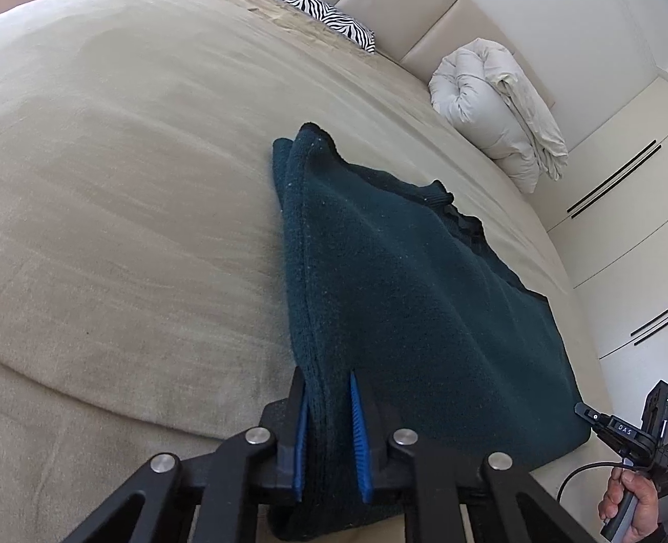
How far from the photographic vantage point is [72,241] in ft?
0.313

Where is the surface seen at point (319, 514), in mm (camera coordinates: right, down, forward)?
(-4, 85, 87)

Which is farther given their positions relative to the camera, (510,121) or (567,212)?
(567,212)

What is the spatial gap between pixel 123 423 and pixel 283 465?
58 mm

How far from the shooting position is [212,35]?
0.298 metres

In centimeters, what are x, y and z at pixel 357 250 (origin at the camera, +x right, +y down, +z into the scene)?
(1.3, -1.1, 16.9)

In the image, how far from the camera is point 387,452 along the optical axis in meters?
0.072

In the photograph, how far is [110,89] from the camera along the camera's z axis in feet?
0.487

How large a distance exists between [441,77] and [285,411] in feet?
5.220

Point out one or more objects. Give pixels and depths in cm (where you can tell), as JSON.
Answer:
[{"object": "zebra-print pillow", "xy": [316, 11]}, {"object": "bed cover", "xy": [96, 195], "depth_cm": 11.2}, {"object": "rolled white duvet", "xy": [495, 103], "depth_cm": 95.4}, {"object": "dark teal knitted sweater", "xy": [408, 298], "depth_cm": 17.1}]

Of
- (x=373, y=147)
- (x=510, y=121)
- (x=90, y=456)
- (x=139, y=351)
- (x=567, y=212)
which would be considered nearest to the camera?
(x=90, y=456)

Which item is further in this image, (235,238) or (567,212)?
(567,212)

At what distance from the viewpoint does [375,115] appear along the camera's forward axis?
449 mm

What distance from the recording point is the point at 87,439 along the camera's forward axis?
6.6cm

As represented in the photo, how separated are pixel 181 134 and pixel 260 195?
0.067 m

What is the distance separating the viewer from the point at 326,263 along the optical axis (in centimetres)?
15.2

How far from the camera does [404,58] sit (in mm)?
1316

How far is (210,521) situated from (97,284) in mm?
96
